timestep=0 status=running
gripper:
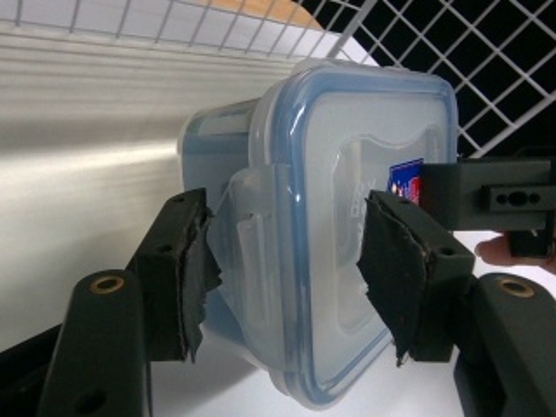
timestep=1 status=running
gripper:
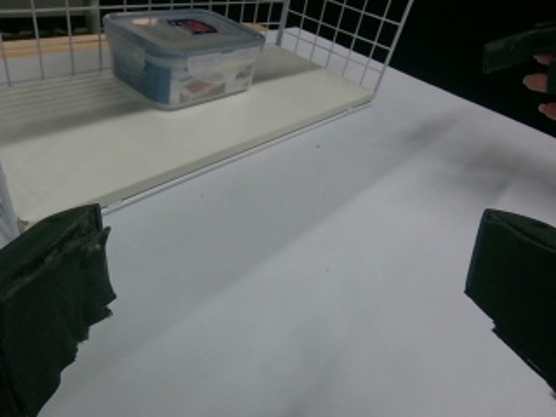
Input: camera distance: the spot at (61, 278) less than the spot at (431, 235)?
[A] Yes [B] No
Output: [A]
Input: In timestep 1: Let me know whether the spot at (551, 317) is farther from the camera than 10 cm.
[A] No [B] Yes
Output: [A]
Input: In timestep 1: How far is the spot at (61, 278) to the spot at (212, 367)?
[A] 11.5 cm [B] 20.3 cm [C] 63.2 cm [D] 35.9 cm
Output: [A]
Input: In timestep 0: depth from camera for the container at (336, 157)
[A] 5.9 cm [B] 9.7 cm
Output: [B]
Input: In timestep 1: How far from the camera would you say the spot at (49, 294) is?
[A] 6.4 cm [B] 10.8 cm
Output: [A]
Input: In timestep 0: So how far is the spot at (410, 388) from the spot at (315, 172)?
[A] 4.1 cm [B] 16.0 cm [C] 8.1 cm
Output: [B]
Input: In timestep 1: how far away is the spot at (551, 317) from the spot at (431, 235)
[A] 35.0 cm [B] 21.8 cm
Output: [B]
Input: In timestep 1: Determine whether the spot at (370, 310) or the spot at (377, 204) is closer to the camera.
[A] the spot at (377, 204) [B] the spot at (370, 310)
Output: [B]
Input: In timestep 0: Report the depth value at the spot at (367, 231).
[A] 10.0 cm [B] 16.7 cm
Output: [A]
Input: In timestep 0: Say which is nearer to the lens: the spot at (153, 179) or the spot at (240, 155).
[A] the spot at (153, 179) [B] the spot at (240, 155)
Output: [B]
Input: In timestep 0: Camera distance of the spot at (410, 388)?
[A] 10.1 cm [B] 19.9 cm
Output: [B]
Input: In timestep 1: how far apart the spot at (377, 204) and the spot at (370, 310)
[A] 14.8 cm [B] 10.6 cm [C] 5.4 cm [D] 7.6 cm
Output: [B]
